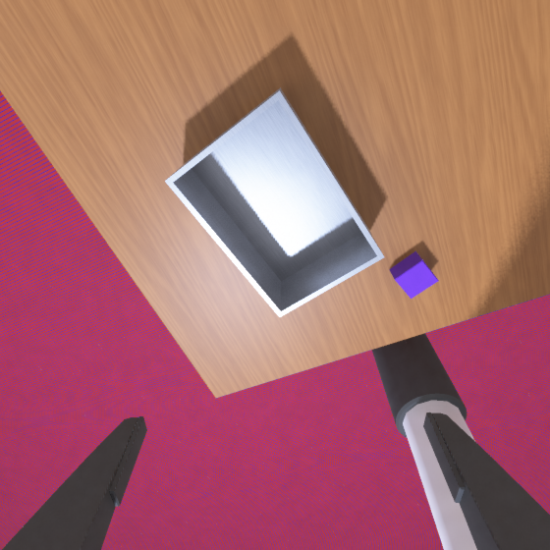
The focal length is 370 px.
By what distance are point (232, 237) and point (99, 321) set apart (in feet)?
4.714

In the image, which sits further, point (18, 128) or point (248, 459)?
point (248, 459)

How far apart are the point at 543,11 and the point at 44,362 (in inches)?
78.00

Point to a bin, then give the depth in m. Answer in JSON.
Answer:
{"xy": [276, 206], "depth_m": 0.366}

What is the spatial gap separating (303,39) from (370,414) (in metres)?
1.798

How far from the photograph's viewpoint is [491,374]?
1.673 metres

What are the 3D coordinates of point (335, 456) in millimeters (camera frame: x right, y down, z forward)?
(319, 956, 1963)

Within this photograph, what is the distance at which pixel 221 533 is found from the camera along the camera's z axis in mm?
2342

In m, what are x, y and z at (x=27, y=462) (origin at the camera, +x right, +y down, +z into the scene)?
(-1.360, 1.026, 2.040)

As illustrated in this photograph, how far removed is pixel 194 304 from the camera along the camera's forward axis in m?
0.426

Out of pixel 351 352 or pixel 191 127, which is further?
pixel 351 352

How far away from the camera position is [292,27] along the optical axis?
298mm

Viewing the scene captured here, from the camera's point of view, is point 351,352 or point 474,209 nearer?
point 474,209

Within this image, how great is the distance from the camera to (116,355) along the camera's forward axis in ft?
5.460

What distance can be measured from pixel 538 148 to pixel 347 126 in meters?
0.176

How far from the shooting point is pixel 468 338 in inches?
62.19

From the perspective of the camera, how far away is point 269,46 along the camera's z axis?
0.999 feet

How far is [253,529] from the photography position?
2.313m

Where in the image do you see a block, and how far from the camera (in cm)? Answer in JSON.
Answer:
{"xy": [412, 275], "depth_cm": 37.6}
